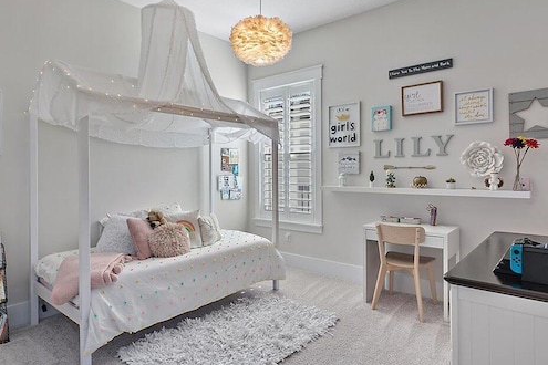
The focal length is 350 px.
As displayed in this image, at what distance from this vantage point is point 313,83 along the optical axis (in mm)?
4369

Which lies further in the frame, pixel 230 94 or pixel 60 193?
pixel 230 94

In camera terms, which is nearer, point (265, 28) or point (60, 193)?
point (265, 28)

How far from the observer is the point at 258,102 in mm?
4897

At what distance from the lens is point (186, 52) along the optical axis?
2602mm

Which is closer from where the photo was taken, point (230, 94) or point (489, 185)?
point (489, 185)

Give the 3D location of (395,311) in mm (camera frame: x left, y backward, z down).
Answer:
(-1100, -3250, 1167)

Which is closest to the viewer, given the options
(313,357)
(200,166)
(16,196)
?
(313,357)

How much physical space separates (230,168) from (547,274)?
148 inches

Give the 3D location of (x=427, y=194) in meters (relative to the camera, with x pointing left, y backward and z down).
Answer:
(-1.43, -3.34, 0.11)

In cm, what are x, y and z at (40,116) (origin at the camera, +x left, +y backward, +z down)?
(195, -289, -55)

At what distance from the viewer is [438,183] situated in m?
3.48

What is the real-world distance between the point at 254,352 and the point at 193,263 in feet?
2.86

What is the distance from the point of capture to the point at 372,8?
3849 mm

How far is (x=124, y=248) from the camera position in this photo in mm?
3120

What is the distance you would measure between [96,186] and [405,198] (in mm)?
3115

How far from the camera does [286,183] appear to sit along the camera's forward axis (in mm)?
4651

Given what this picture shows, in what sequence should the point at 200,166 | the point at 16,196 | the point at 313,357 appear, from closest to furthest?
the point at 313,357 → the point at 16,196 → the point at 200,166

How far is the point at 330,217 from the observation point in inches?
168

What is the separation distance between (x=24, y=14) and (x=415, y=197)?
13.0 ft

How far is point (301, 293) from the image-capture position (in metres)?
3.66

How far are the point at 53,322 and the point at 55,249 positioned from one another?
2.07 ft

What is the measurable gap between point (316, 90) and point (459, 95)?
160cm
